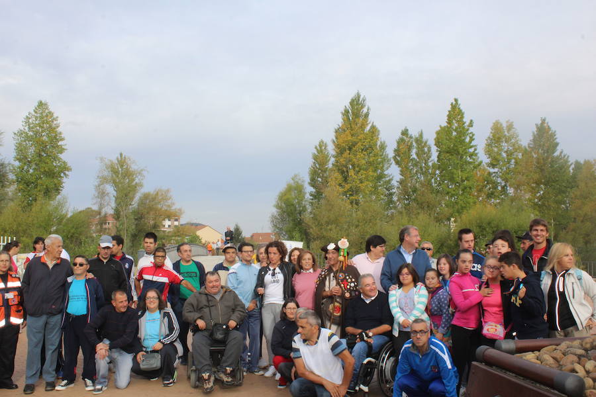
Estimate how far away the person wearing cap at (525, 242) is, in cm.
671.1
